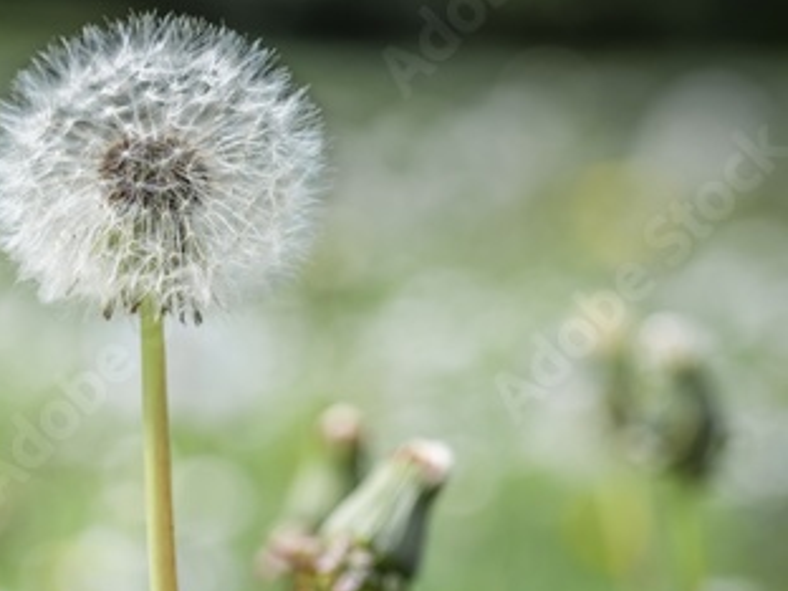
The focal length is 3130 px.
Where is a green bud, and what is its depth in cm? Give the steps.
Position in the image: (395, 508)
Edge pixels: (367, 551), (438, 443)
Size in the image = sqrt((438 - 367)^2 + (551 - 443)^2) = 129 px
True size: about 1.7 cm
Distance from the camera = focal length * true size / size in the image = 3130 * 1.7 / 129 = 41.2 cm
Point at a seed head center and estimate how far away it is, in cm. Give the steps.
Position in the image: (152, 175)
Edge pixels: (99, 170), (203, 180)
Size in the image = sqrt((203 - 99)^2 + (180 - 170)^2) = 104 px
True size: about 1.4 cm
Distance from the camera = focal length * true size / size in the image = 3130 * 1.4 / 104 = 42.1 cm
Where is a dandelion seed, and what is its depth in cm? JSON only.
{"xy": [152, 167], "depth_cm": 41.1}
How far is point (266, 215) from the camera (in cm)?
41.7
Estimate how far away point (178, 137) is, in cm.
41.4
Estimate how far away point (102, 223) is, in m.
0.41
